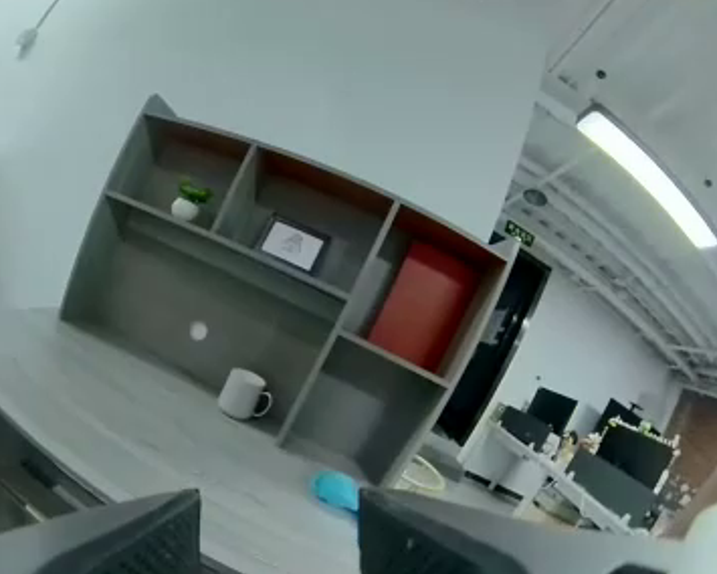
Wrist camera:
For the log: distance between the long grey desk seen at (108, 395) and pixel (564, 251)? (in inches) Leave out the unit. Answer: 163.0
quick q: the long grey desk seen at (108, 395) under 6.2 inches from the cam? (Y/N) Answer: N.
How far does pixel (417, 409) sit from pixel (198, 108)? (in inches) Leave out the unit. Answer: 37.8
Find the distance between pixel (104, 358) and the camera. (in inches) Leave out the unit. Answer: 19.3
